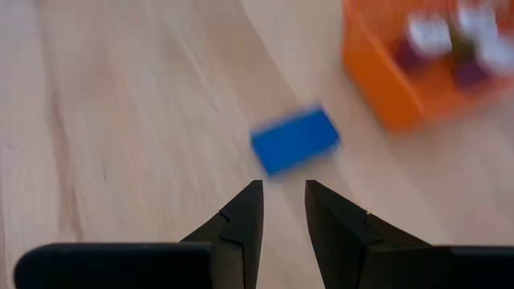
The plain blue block — real length?
Answer:
Somewhere around 62 mm.
Who is nearer to the camera, the plain blue block or the orange basket?
Answer:
The nearer one is the orange basket.
Do you know how wide the plain blue block is?
Answer:
Just about 36 mm.
